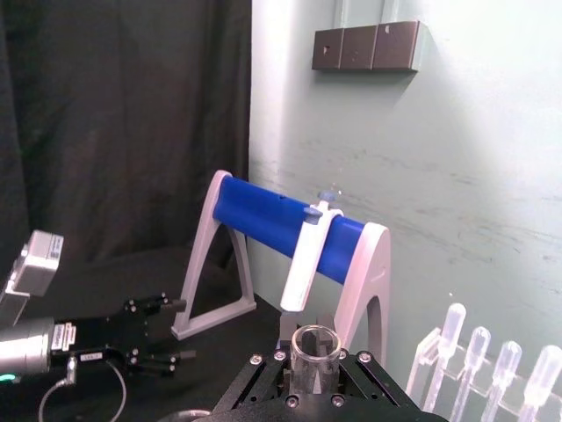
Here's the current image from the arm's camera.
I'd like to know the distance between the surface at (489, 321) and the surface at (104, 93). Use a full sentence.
The surface at (489, 321) and the surface at (104, 93) sit about 0.901 meters from each other.
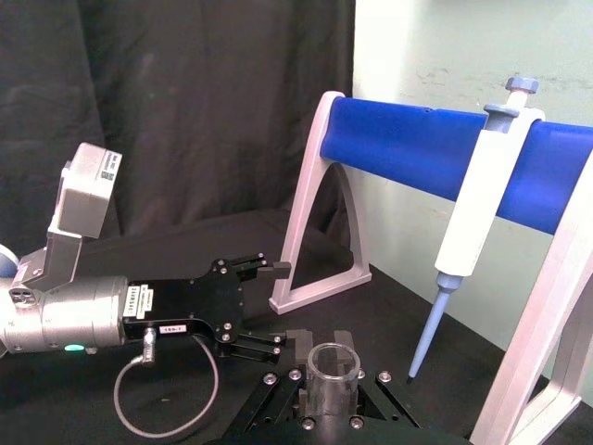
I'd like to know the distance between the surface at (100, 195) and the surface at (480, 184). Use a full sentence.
The surface at (100, 195) and the surface at (480, 184) sit about 0.236 meters from each other.
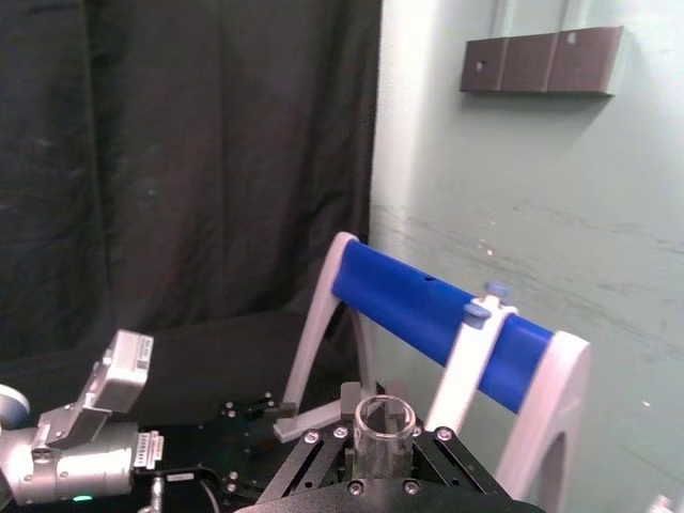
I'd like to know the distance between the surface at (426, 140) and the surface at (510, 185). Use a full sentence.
The surface at (426, 140) and the surface at (510, 185) sit about 0.228 meters from each other.
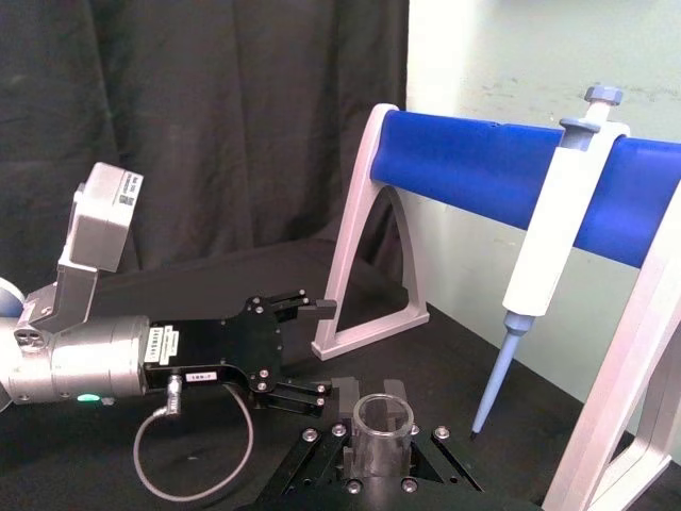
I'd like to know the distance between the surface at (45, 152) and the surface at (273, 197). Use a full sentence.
The surface at (45, 152) and the surface at (273, 197) sit about 0.348 meters from each other.
